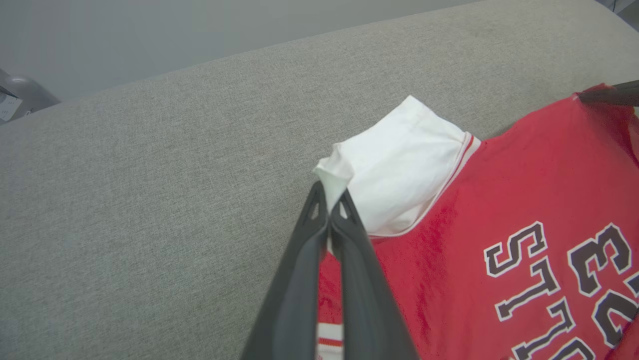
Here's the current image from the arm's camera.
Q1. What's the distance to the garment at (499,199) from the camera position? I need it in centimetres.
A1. 21.1cm from the camera.

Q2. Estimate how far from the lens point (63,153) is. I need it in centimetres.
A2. It's roughly 21.0cm from the lens.

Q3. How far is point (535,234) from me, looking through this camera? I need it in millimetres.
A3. 203mm or so.

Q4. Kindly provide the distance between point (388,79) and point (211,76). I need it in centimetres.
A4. Close to 19.2cm.

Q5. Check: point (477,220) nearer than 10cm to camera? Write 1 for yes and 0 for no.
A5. 0

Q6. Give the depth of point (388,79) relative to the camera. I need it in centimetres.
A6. It's 26.6cm away.

